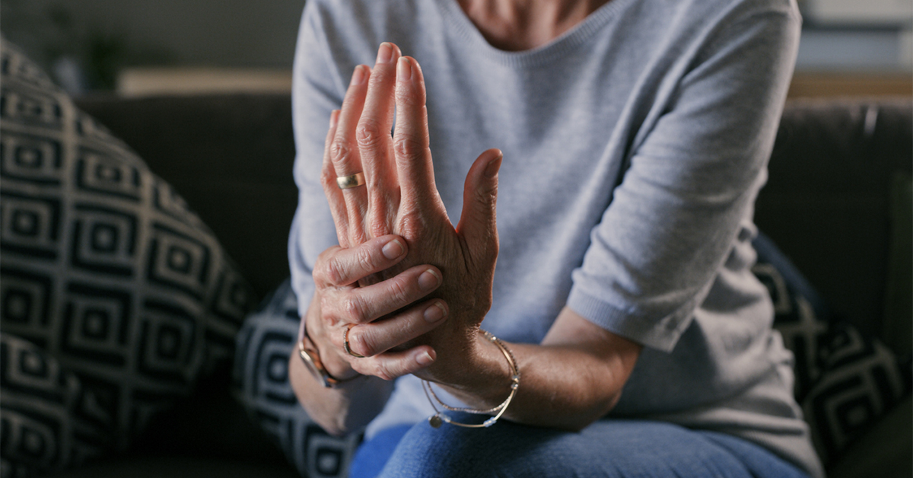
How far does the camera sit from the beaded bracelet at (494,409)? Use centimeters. The depth is 48.4 centimeters.
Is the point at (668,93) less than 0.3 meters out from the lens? No
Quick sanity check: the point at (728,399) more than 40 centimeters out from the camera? Yes
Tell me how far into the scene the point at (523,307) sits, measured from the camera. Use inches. About 22.9 inches from the camera.
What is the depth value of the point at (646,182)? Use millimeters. 521 millimeters or so.
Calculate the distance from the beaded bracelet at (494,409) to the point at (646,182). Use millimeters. Approximately 165 millimeters.
